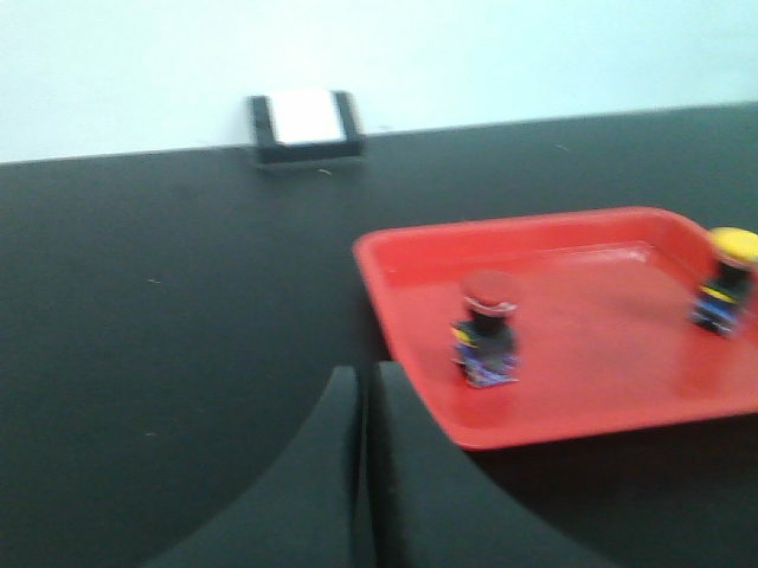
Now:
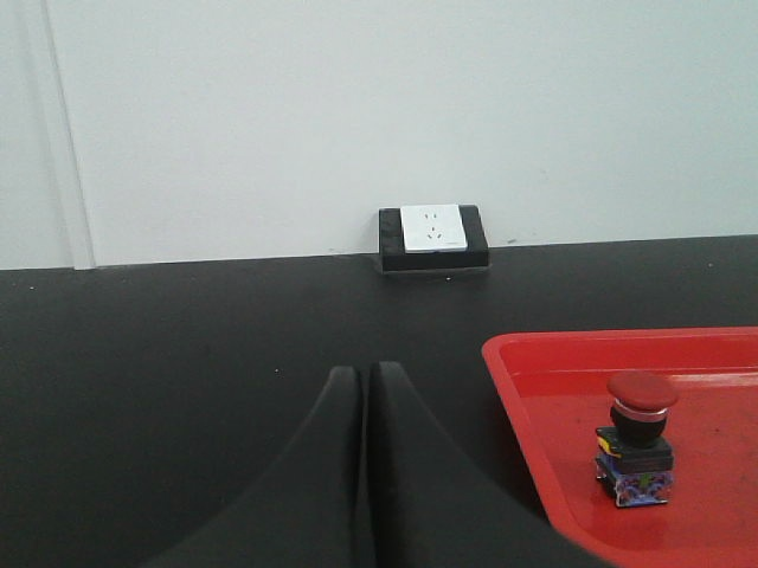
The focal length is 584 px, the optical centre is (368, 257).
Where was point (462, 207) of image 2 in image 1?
[335, 93]
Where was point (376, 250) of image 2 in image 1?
[249, 141]
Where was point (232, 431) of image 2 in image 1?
[110, 350]
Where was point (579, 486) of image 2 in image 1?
[442, 372]
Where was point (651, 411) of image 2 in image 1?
[501, 307]
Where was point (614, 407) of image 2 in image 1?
[469, 305]
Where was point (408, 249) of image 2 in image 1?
[282, 141]
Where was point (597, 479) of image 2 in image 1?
[456, 364]
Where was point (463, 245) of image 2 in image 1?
[337, 135]
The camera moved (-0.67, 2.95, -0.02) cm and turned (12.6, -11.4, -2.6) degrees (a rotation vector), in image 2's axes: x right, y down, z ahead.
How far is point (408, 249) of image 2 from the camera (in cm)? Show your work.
In image 1: (282, 141)
Lens distortion: small
With the camera's turn undone = (282, 141) rotated by (-12.6, 11.4, 2.6) degrees = (402, 271)
Disparity in y = 271 - 249 = 22 px
Pixels from centre = 271 - 257 = 14 px
Depth = (focal length · move down - pixels from centre · move ahead) / disparity = (584 · 2.95 - 14 · (-0.02)) / 22 = (1722.8 - (-0.28)) / 22 = 1723.08 / 22 = 78.3 cm
